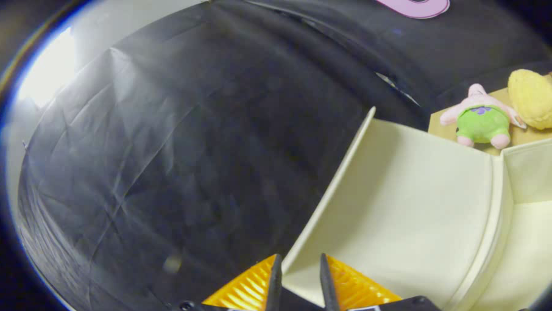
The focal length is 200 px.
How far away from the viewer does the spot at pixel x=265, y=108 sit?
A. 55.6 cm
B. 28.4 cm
A. 55.6 cm
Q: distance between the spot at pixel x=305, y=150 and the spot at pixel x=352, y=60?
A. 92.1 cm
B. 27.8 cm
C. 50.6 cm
C. 50.6 cm
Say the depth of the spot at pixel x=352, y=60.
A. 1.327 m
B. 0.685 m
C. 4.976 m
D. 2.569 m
B. 0.685 m
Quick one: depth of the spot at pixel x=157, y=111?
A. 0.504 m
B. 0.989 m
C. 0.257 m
A. 0.504 m
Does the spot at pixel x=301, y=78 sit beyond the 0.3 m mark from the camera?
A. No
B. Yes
B. Yes
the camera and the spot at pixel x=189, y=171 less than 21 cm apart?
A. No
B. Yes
A. No
